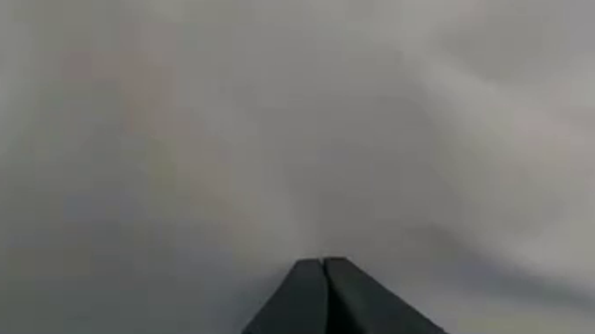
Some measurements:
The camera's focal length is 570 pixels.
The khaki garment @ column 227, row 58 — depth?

4.2in

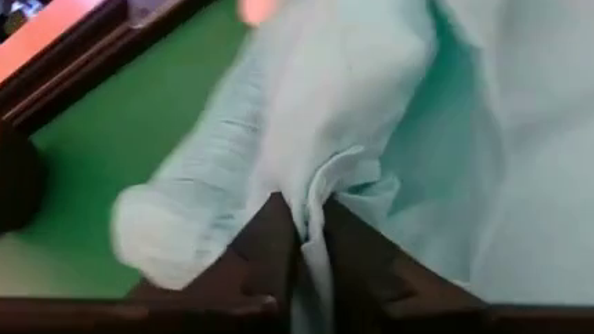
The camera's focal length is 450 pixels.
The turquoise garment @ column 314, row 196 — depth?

4.0in

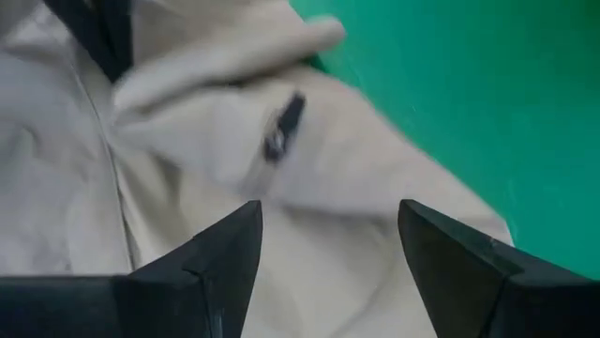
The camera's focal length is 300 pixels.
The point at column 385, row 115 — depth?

8.7in

